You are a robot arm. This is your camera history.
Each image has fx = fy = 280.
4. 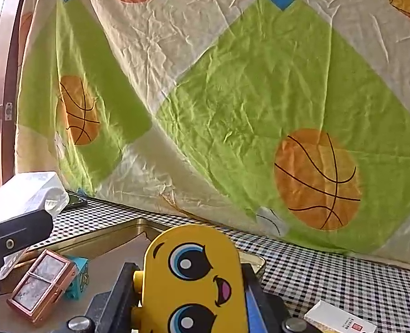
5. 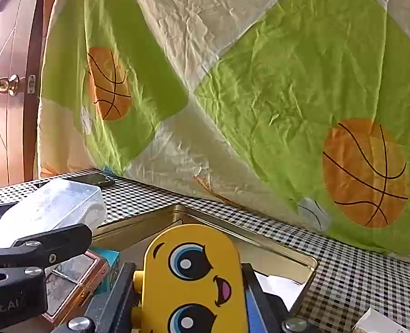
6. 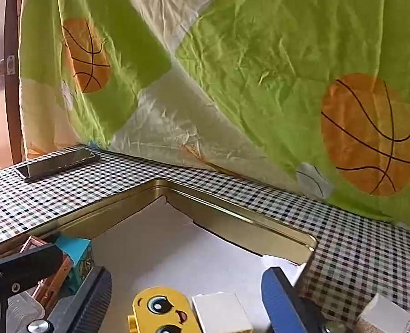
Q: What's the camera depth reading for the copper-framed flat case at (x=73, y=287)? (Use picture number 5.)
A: 7.1 in
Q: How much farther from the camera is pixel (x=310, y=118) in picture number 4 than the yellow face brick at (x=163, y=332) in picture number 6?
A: 10.8 in
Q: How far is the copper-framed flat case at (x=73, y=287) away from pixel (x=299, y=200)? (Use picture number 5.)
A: 14.2 in
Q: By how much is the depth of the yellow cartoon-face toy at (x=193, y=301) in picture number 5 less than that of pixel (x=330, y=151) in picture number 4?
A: 12.7 in
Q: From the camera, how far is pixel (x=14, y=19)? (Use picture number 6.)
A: 20.8 in
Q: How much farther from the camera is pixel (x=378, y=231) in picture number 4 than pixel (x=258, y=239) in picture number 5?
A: 3.4 in
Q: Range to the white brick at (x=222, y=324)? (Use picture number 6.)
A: 6.0 in
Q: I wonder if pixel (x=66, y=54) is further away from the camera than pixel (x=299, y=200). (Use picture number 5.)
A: Yep
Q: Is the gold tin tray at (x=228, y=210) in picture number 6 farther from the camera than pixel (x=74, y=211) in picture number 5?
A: Yep
